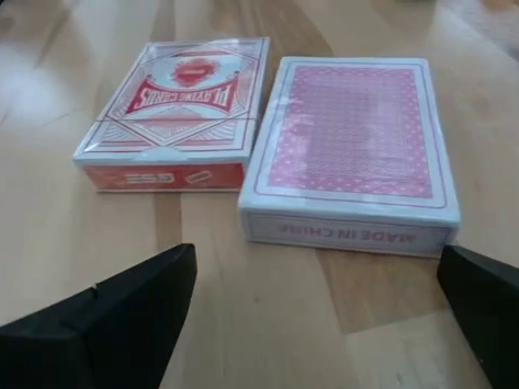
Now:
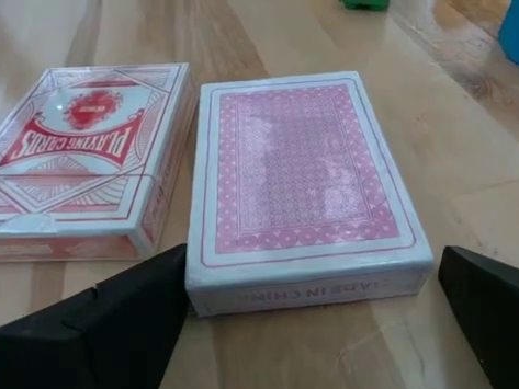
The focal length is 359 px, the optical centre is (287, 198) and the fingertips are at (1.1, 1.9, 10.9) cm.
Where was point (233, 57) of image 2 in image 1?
[301, 40]
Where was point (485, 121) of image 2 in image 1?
out of view
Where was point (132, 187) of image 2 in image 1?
[241, 128]
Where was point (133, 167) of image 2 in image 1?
[239, 113]
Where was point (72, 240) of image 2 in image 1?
[195, 168]
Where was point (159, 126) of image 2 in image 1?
[255, 83]
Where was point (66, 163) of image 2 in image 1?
[181, 111]
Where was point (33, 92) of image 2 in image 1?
[140, 60]
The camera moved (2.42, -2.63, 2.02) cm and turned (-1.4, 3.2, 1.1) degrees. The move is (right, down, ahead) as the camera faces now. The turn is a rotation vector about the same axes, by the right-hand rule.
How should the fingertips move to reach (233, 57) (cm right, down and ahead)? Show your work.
Same point in image 1: (301, 40)
Lens distortion: small
Corrected for the turn = (301, 40) rotated by (1.4, -3.2, -1.1) degrees = (278, 29)
Shift in x = 278 − 233 = 45 px
Pixels from centre = 278 − 287 = -9 px
Depth = (focal length × move right − pixels from centre × move ahead) ÷ shift = (359 × 2.42 − (-9) × 2.02) ÷ 45 = (868.78 − (-18.18)) ÷ 45 = 886.96 ÷ 45 = 19.7 cm
Right of the camera = (x − centre x) × depth ÷ focal length = (233 − 287) × 19.7 ÷ 359 = -3.0 cm
Down from the camera = (y − centre y) × depth ÷ focal length = (57 − 198) × 19.7 ÷ 359 = -7.7 cm
From the fingertips = (right, down, depth) − fingertips = (-3.0, -7.7, 19.7) − (1.1, 1.9, 10.9) = (-4.1, -9.6, 8.8) cm
Is that point where the fingertips would close? no
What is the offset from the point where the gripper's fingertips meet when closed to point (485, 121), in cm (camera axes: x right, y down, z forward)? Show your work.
Same point in image 1: out of view, so can't triangulate
Depth by eye ≈ 15.5 cm
Right of the camera = (x − centre x) × depth ÷ focal length = (485 − 287) × 15.5 ÷ 359 = 8.5 cm
Down from the camera = (y − centre y) × depth ÷ focal length = (121 − 198) × 15.5 ÷ 359 = -3.3 cm
From the fingertips = (right, down, depth) − fingertips = (8.5, -3.3, 15.5) − (1.1, 1.9, 10.9) = (7.4, -5.2, 4.6) cm
Is that point where the fingertips would close? no
